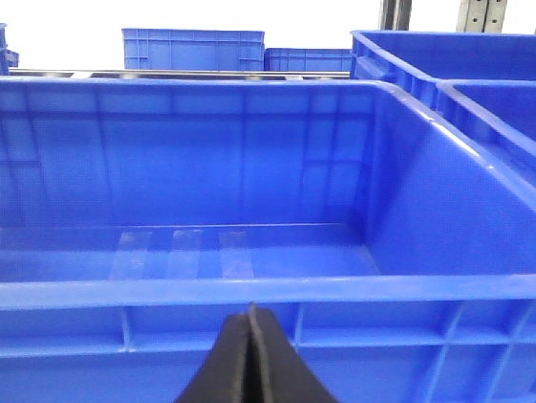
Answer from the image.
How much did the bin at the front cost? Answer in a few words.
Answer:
Can't tell from the photo.
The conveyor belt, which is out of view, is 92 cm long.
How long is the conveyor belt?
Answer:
The conveyor belt is 92 cm long.
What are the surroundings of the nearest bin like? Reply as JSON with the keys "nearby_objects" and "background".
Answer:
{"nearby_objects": "other blue plastic bins", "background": "white"}
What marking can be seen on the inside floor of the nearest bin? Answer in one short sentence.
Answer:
There are a few paler stripes on the floor of the bin.
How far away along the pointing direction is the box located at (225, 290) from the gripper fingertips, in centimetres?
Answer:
Around 6.6 cm forward.
